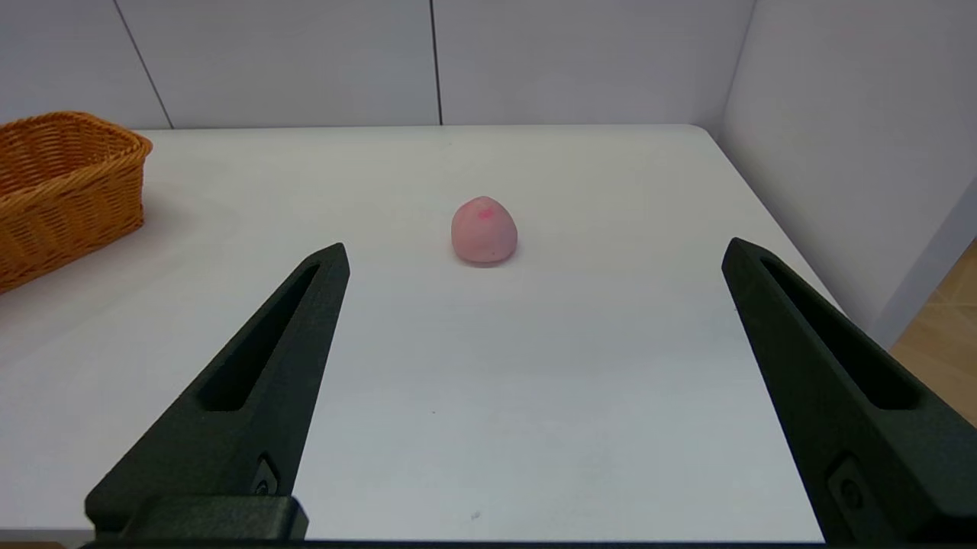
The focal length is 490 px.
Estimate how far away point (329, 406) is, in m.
0.321
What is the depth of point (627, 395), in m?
0.322
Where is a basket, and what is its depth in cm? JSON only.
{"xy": [61, 182], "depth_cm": 41.1}
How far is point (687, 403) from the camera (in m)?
0.316
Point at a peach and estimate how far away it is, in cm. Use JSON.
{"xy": [484, 230], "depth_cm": 40.4}
